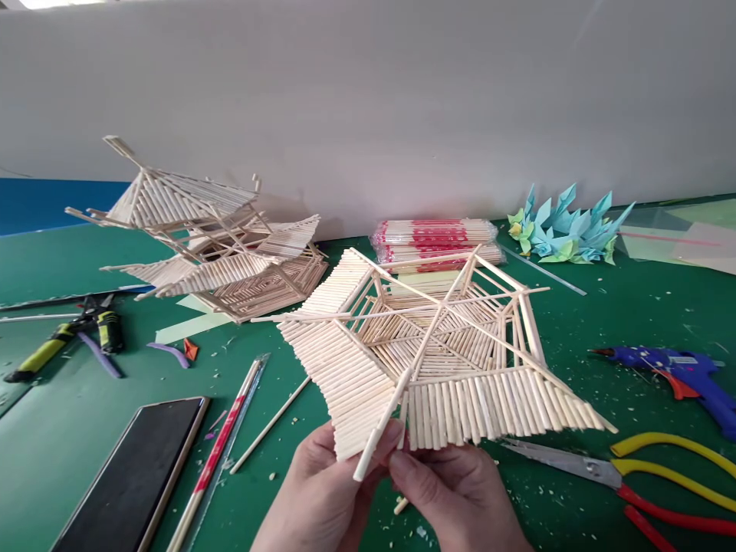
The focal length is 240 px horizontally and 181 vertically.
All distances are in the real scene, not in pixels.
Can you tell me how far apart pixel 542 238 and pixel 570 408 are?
378 millimetres

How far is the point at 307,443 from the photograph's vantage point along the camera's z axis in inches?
6.75

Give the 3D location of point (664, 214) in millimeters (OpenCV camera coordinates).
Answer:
(659, -184, 425)

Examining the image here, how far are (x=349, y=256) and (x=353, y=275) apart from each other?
1.60 inches

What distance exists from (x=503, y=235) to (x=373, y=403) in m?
0.470

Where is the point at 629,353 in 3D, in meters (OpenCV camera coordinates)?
(0.298, 0.119, 0.228)

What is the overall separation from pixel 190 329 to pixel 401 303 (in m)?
0.334

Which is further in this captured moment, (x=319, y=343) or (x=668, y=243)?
(x=668, y=243)

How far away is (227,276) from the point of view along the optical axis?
349 millimetres

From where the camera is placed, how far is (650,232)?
0.397 metres

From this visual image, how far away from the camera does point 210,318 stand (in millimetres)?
452

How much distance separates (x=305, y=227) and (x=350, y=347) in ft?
0.919

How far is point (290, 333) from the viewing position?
0.243 metres

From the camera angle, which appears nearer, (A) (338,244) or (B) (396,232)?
(B) (396,232)

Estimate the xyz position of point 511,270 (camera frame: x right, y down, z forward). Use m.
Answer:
(0.257, -0.014, 0.395)

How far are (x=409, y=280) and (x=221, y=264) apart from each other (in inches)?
10.53

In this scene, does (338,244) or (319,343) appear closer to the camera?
(319,343)

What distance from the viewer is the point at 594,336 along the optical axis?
0.276 m

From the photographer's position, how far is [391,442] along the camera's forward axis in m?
0.151

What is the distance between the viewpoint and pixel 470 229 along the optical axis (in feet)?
1.381

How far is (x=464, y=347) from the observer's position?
0.298m
